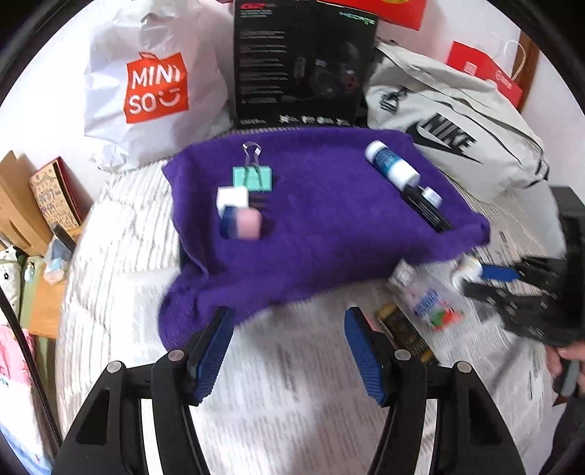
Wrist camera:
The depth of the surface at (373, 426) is 12.5 cm.
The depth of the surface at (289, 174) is 26.3 cm.
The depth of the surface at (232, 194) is 20.3 cm.
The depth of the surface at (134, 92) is 16.7 cm.
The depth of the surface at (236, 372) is 14.9 cm.
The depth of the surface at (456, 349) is 16.0 cm.
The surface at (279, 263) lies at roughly 19.6 cm from the camera.
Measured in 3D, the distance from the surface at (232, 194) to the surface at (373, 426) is 23.5 cm.
